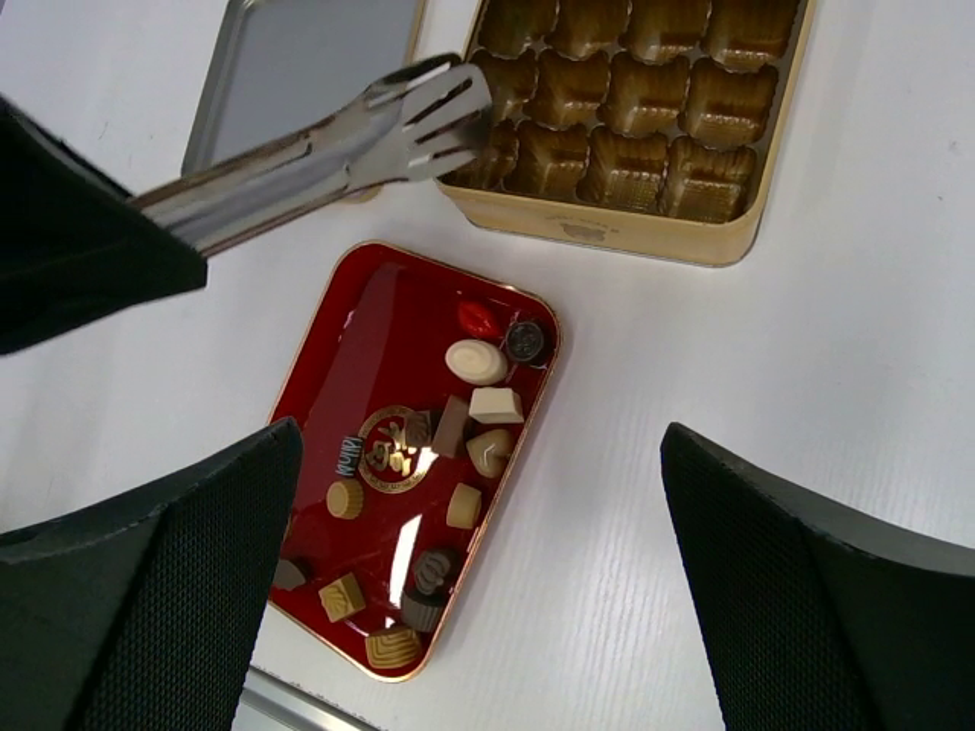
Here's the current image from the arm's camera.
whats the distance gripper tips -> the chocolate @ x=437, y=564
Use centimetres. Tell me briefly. Around 21.6 centimetres, I'd say.
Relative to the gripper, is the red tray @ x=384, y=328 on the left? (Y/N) Y.
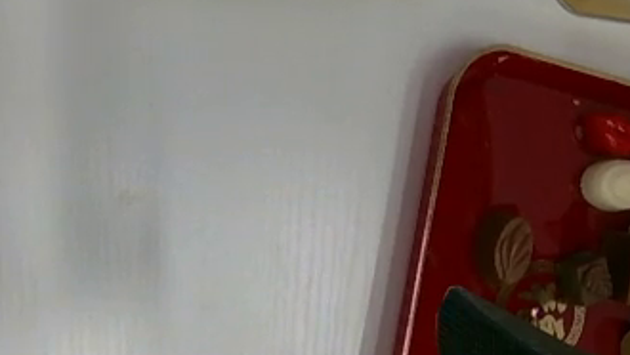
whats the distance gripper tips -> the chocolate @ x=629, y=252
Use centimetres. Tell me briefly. Around 30.0 centimetres, I'd say.
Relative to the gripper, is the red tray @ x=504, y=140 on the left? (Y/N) N.
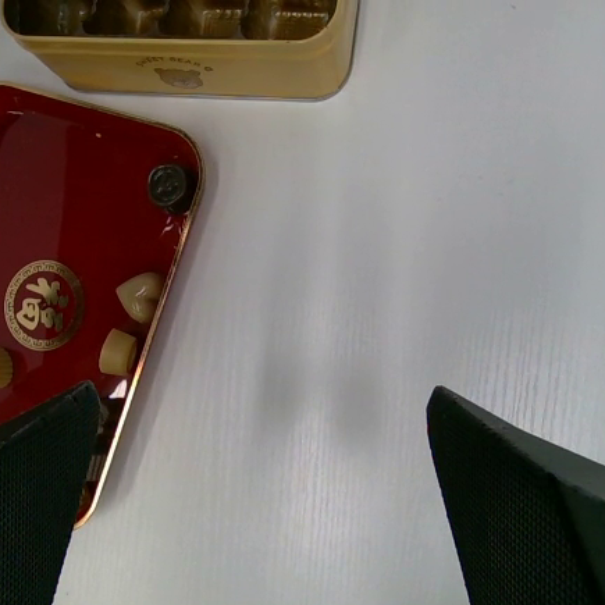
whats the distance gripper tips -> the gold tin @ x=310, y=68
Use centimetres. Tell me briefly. Around 19.3 centimetres, I'd say.
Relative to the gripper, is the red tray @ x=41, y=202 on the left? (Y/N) Y.
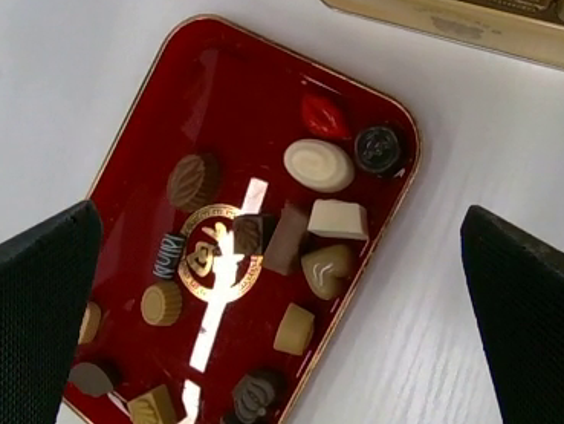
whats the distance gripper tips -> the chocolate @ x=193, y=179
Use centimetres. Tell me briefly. Around 19.5 centimetres, I'd say.
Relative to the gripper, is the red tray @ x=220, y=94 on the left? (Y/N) Y.
